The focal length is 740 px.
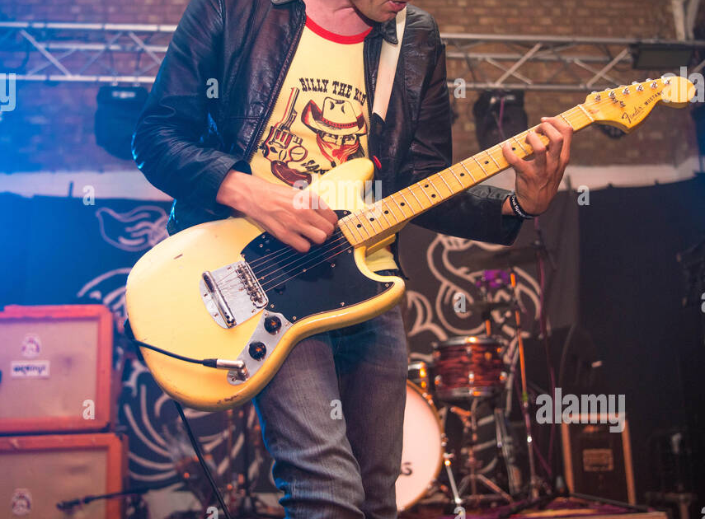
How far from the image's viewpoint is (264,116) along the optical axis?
1.85 metres

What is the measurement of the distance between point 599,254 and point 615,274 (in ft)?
0.71

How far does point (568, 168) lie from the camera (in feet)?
21.3

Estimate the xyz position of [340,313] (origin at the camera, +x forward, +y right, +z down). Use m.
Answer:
(1.66, -0.03, 0.12)

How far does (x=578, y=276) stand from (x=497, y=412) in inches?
67.7

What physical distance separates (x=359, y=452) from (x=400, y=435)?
0.11 metres

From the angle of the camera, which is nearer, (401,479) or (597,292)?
(401,479)

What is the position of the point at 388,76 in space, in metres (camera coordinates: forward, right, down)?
(1.99, 0.10, -0.50)

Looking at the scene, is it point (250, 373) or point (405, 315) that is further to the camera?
point (405, 315)

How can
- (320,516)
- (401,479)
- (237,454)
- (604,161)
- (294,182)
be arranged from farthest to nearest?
(604,161)
(237,454)
(401,479)
(294,182)
(320,516)

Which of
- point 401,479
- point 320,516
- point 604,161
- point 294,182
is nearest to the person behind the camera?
point 320,516

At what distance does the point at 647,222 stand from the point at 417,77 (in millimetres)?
4955

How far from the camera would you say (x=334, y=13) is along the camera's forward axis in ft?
6.40

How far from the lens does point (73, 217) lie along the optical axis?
5.88 metres

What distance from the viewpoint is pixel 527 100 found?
23.4 feet

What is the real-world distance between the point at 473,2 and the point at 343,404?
658 cm

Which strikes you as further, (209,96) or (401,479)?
(401,479)

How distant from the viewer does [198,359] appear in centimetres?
162

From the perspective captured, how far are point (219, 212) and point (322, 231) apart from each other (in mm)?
290

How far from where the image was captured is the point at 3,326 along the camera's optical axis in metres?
4.29

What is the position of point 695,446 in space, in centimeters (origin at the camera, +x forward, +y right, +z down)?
(522, 238, 129)

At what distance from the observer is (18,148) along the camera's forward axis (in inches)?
259

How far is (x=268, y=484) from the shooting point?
218 inches
